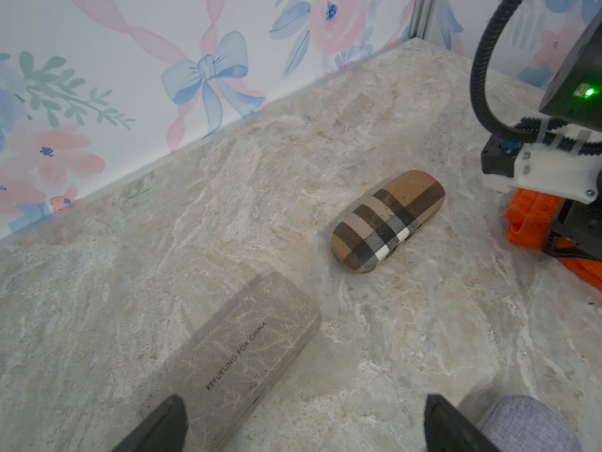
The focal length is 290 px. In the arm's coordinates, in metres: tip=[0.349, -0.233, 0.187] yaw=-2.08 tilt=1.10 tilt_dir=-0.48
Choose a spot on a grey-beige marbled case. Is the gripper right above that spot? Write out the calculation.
Grey-beige marbled case: pixel (240, 364)
Going straight down, the gripper lands at: (318, 444)
Gap right in the picture ≈ -0.064 m
Gap up in the picture ≈ 0.051 m
Picture right, in the arm's axes = (cos(yaw), sin(yaw)) = (cos(-2.08), sin(-2.08)) = (-0.487, -0.873)
Picture up, in the arm's axes = (-sin(yaw), cos(yaw)) = (0.873, -0.487)
Move = gap right * picture right + gap up * picture up = -0.064 * (-0.487, -0.873) + 0.051 * (0.873, -0.487) = (0.076, 0.031) m
Target = tip + move = (0.349, -0.233) + (0.076, 0.031) = (0.425, -0.202) m
Length of the move = sqrt(0.076^2 + 0.031^2) = 0.082 m
Lined up (within 0.02 m)? 0.082 >= 0.02, so no
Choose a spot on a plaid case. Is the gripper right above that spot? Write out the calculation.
Plaid case: pixel (388, 219)
Going straight down, the gripper lands at: (318, 444)
Gap right in the picture ≈ 0.082 m
Gap up in the picture ≈ 0.191 m
Picture right, in the arm's axes = (cos(yaw), sin(yaw)) = (cos(-2.08), sin(-2.08)) = (-0.487, -0.873)
Picture up, in the arm's axes = (-sin(yaw), cos(yaw)) = (0.873, -0.487)
Move = gap right * picture right + gap up * picture up = 0.082 * (-0.487, -0.873) + 0.191 * (0.873, -0.487) = (0.127, -0.165) m
Target = tip + move = (0.349, -0.233) + (0.127, -0.165) = (0.476, -0.398) m
Length of the move = sqrt(0.127^2 + (-0.165)^2) = 0.208 m
Lined up (within 0.02 m)? 0.208 >= 0.02, so no
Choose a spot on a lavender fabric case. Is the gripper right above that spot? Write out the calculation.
Lavender fabric case: pixel (532, 439)
Going straight down, the gripper lands at: (318, 444)
Gap right in the picture ≈ 0.154 m
Gap up in the picture ≈ 0.000 m
Picture right, in the arm's axes = (cos(yaw), sin(yaw)) = (cos(-2.08), sin(-2.08)) = (-0.487, -0.873)
Picture up, in the arm's axes = (-sin(yaw), cos(yaw)) = (0.873, -0.487)
Move = gap right * picture right + gap up * picture up = 0.154 * (-0.487, -0.873) + 0.000 * (0.873, -0.487) = (-0.075, -0.134) m
Target = tip + move = (0.349, -0.233) + (-0.075, -0.134) = (0.274, -0.367) m
Length of the move = sqrt((-0.075)^2 + (-0.134)^2) = 0.154 m
Lined up (within 0.02 m)? 0.154 >= 0.02, so no
